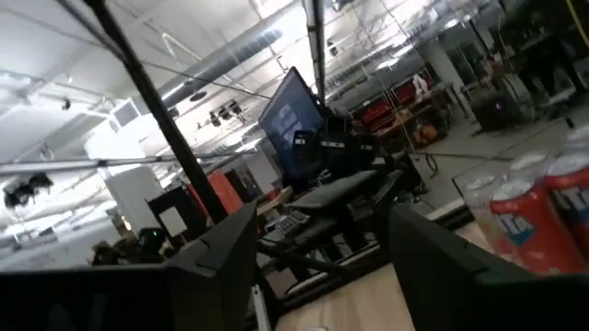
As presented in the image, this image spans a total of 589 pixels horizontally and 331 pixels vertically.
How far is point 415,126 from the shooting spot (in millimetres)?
5360

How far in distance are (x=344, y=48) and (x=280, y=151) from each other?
400.9 centimetres

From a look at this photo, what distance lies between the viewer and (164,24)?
10.359 feet

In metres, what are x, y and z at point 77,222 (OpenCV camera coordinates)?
(-3.286, 0.827, 4.390)

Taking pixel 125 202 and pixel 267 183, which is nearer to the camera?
pixel 125 202

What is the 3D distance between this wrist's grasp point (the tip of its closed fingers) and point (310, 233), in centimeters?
113.9

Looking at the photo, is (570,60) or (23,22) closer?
(23,22)

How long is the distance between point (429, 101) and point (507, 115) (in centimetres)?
126.5

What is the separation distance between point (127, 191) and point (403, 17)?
205.07 inches

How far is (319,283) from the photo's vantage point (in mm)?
841

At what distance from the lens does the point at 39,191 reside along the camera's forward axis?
14.107 feet

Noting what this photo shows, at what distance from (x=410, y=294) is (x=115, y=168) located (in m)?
4.827

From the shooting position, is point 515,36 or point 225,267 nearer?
point 225,267

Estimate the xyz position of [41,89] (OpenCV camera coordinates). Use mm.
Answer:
(-2619, -793, 3008)

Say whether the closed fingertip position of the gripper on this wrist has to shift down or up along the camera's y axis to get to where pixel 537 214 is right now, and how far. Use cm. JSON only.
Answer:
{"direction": "down", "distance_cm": 3.9}

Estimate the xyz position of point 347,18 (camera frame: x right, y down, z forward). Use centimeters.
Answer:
(81.4, -248.3, 496.2)

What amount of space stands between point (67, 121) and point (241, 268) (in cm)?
459.4

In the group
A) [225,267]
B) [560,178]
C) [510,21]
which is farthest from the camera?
[510,21]

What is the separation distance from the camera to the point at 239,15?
357.7cm

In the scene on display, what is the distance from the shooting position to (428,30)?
16.802 feet

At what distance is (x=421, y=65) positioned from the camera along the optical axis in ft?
17.167

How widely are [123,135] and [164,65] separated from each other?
43.71 inches

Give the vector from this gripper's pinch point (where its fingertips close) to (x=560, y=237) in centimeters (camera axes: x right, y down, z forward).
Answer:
(31.0, 6.7, 25.1)

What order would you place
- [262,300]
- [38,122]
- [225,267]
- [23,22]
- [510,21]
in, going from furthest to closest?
[510,21]
[38,122]
[23,22]
[262,300]
[225,267]

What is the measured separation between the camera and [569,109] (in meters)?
3.691

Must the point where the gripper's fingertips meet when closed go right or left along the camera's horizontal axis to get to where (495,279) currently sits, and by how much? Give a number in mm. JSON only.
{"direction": "right", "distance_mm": 29}

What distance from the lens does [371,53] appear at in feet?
17.074
